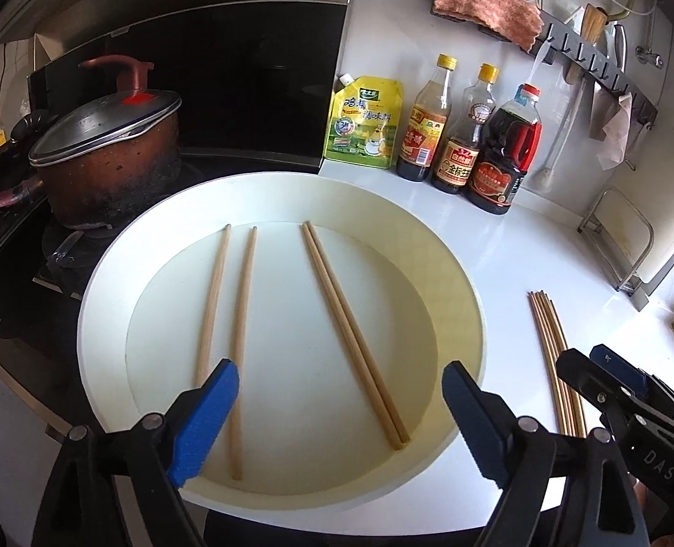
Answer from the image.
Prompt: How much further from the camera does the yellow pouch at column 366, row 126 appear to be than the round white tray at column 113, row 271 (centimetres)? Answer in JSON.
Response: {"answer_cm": 31.1}

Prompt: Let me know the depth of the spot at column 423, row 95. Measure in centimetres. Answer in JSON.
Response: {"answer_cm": 41.3}

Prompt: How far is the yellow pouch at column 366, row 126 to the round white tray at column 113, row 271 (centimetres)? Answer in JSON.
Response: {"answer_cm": 47.1}

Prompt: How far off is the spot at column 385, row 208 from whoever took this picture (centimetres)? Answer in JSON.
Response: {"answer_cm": 28.2}

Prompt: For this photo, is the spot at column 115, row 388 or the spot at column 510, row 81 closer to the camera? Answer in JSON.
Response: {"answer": "spot at column 115, row 388"}

